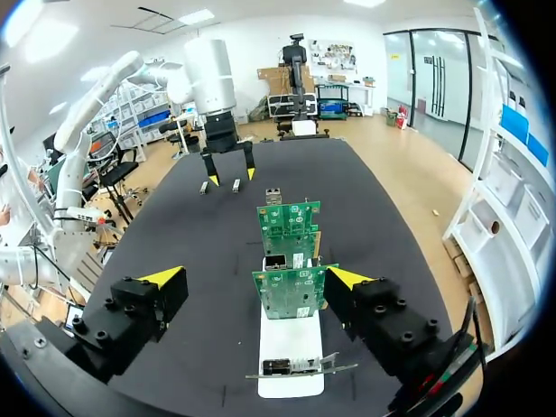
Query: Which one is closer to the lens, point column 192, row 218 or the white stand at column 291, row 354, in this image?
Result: white stand at column 291, row 354
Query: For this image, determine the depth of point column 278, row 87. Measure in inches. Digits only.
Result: 112.3
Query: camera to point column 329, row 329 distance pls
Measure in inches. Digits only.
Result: 8.4
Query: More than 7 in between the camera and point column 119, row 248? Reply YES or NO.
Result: YES
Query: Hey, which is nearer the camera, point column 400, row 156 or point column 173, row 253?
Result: point column 173, row 253
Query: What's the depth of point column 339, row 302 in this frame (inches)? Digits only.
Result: 3.4
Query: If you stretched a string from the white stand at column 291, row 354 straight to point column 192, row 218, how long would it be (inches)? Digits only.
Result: 13.7
